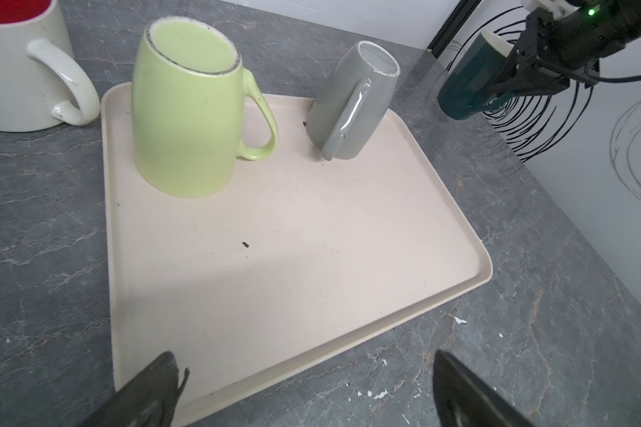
Is the handle near (x=42, y=50) closer to the camera or farther from it than the beige tray near (x=365, y=248)?
closer
Locate the beige tray near (x=365, y=248) first; is the handle near (x=42, y=50) on its left or right side in the image?
left
how far and which way, in camera directions (left/right, up/down, forward/back), is the handle near (x=42, y=50) from the light green mug near (x=191, y=87)? Answer in mm.
98 mm left / 25 mm up / 6 mm forward
Would the light green mug near (x=191, y=87) be too wide to fit between fingers spread 43 mm apart?
yes
Going by the picture alone, is the beige tray near (x=365, y=248) up or down from the handle near (x=42, y=50)? One word.
down
